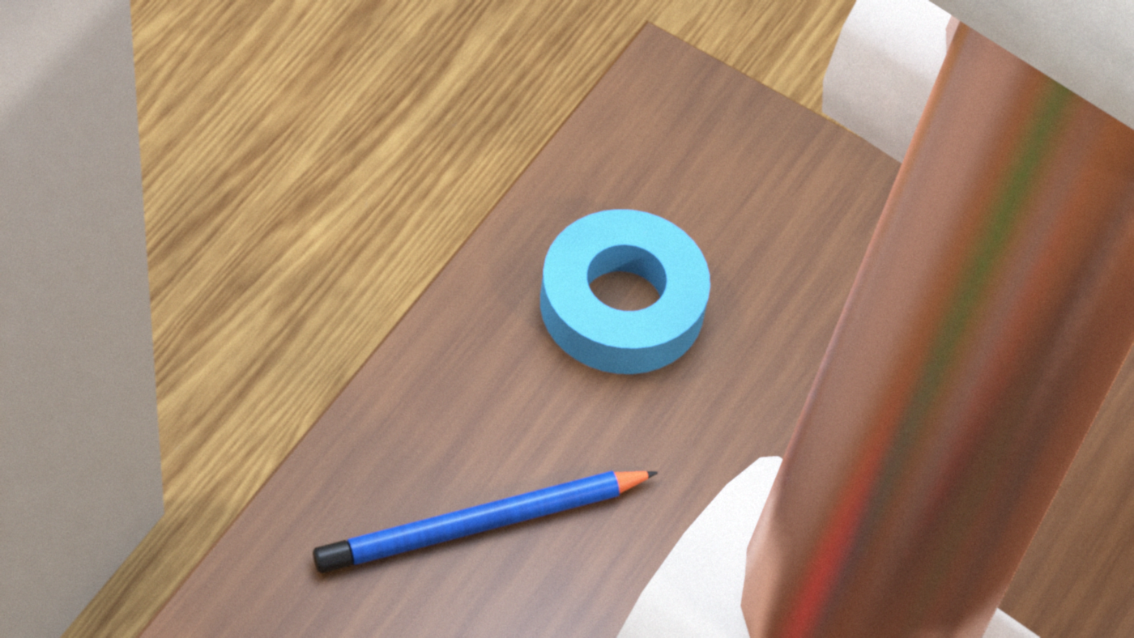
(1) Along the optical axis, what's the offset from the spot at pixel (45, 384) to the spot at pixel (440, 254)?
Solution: It's 0.42 metres deeper.
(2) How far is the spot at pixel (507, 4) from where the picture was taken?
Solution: Somewhere near 2.23 metres.
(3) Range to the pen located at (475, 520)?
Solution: That's 1.12 metres.
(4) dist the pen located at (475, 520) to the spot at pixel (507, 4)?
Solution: Somewhere around 1.16 metres.
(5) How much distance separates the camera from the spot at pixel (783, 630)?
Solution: That's 0.88 metres.
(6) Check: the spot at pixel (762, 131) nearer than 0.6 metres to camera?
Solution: No
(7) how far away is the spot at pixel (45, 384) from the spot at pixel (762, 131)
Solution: Around 0.59 metres.
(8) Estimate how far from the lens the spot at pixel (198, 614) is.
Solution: 1.10 metres or so.
